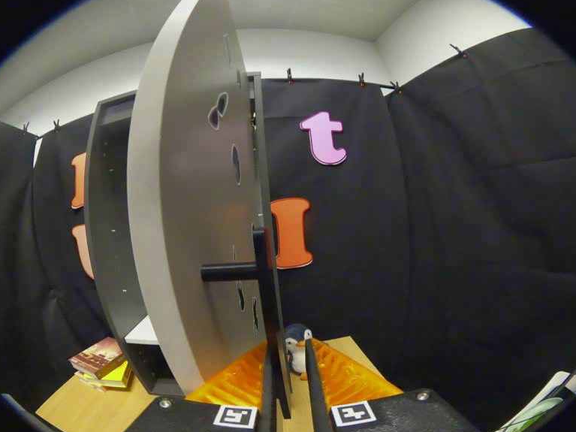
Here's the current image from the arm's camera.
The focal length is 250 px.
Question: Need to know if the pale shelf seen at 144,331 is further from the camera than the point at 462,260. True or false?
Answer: False

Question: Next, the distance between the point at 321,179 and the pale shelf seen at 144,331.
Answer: Around 86.2 centimeters

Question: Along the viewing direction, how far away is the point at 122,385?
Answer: Around 43.9 centimeters

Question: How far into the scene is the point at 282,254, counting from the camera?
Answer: Around 93.9 centimeters

